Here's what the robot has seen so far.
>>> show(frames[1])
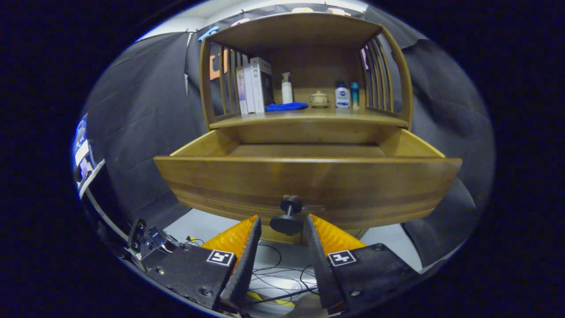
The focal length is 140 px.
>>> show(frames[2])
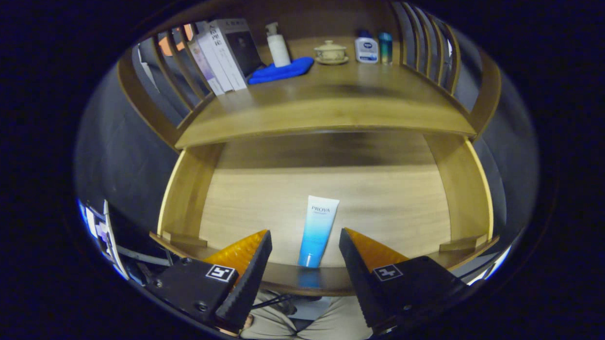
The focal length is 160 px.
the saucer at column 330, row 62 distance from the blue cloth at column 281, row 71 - 5 inches
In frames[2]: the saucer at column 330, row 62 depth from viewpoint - 11 inches
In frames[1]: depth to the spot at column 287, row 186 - 6 inches
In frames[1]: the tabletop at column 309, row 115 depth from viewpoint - 11 inches
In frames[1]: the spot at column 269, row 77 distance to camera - 20 inches
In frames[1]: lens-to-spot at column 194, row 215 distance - 36 inches
